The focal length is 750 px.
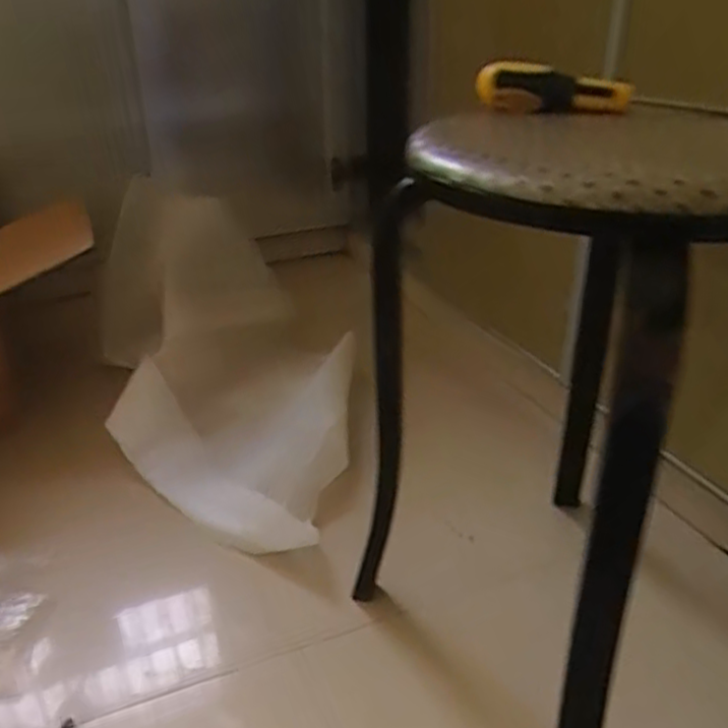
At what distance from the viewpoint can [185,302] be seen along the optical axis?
1.174 metres

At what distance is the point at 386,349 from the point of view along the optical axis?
24.75 inches

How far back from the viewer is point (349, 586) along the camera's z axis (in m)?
0.749

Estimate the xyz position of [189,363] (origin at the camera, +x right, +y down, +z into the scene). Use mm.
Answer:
(-262, 0, 1124)

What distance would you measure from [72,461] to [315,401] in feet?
1.063

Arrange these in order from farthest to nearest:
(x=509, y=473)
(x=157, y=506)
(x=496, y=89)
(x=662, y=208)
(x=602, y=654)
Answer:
1. (x=509, y=473)
2. (x=157, y=506)
3. (x=496, y=89)
4. (x=602, y=654)
5. (x=662, y=208)

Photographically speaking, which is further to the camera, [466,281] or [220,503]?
[466,281]

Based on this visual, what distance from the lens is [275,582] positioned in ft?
2.549

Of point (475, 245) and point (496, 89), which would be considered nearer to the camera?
point (496, 89)

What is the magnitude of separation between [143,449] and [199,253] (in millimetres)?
436

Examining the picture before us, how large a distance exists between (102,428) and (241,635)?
355 millimetres

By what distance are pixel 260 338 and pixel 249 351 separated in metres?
0.032

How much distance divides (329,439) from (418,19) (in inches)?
32.35

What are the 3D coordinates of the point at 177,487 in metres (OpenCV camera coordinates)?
(-0.222, 0.148, 0.881)

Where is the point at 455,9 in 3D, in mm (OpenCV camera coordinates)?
(152, -590, 1292)

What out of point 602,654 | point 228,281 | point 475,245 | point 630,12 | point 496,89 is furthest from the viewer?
point 475,245

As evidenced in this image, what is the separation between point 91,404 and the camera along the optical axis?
1032 millimetres

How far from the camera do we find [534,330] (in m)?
1.656

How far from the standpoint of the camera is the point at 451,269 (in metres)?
1.520

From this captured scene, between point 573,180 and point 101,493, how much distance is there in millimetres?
723

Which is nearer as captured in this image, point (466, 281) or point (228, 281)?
point (228, 281)

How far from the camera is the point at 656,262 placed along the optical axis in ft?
1.266

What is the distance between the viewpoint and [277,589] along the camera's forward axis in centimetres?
77.1
